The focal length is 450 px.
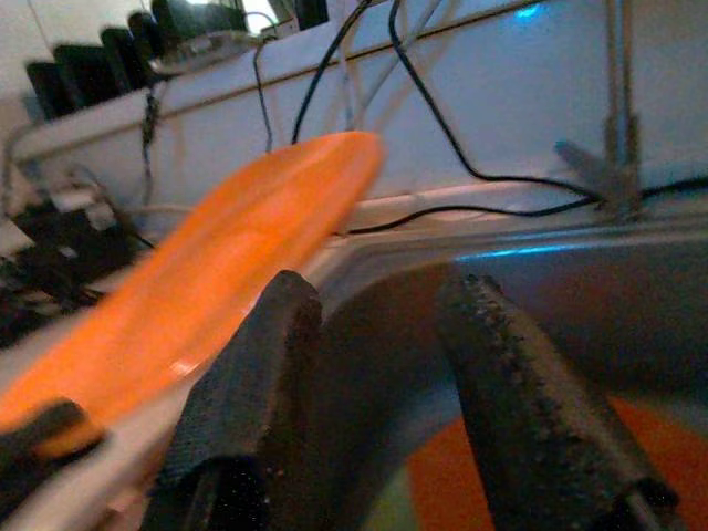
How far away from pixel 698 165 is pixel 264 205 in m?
0.390

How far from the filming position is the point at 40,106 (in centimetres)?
77.1

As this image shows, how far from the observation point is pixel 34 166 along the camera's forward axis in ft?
2.547

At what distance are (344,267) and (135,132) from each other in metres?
0.411

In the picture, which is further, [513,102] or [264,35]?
[264,35]

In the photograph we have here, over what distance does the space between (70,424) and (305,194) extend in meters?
0.164

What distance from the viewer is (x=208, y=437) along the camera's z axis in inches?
2.33

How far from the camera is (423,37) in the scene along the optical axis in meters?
0.429

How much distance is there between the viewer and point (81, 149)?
71.3cm

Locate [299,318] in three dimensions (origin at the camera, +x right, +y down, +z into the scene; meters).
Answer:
(-0.010, 0.010, 0.082)

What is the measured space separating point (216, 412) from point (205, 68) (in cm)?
55.4

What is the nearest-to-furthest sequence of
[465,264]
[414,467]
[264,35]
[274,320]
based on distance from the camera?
[274,320], [414,467], [465,264], [264,35]

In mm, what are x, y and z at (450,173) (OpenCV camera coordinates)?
(106, -98, 487)

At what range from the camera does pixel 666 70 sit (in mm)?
379

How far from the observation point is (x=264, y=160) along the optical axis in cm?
33.3

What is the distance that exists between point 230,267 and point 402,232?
0.919 ft

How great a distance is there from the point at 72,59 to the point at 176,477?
0.838 metres

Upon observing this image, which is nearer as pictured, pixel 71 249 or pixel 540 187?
pixel 540 187

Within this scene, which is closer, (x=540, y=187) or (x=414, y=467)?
(x=414, y=467)

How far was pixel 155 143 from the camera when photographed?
0.635 meters

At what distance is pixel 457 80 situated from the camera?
0.437 m

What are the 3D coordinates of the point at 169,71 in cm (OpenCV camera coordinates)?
(-21.8, -22.5, 51.9)

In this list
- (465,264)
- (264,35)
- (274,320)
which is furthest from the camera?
(264,35)
